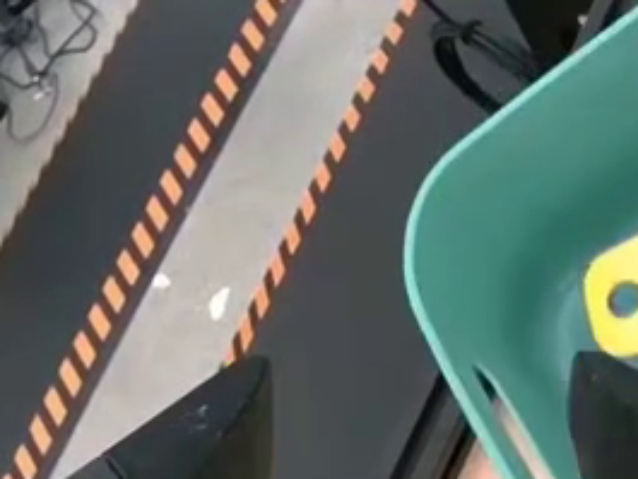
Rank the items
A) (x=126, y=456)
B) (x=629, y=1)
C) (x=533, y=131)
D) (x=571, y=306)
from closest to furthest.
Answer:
(x=126, y=456), (x=533, y=131), (x=571, y=306), (x=629, y=1)

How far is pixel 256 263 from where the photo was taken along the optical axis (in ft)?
4.789

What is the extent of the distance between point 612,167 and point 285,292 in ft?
3.720

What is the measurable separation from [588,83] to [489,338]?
0.259ft

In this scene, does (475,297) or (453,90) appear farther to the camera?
(453,90)

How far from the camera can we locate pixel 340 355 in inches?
49.05

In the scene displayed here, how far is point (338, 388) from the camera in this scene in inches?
48.16

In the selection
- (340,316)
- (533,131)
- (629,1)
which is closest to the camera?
(533,131)

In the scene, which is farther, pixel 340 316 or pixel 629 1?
pixel 340 316

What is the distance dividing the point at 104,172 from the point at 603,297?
5.596 feet

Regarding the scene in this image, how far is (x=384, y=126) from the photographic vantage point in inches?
54.47

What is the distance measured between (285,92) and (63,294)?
650mm

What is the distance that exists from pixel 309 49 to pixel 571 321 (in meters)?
1.437

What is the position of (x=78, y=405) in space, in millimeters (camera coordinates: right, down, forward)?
(-476, 331, 1562)

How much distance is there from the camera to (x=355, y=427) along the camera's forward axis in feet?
3.877

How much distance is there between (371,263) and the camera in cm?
128.2

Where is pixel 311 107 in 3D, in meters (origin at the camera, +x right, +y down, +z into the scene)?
(-0.012, -0.259, 1.548)

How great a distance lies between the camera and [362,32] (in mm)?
1561

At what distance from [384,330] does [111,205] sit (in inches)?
31.54

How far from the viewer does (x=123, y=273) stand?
5.379ft

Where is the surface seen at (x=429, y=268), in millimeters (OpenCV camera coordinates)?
(31, 8, 213)

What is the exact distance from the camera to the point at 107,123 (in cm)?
187.5
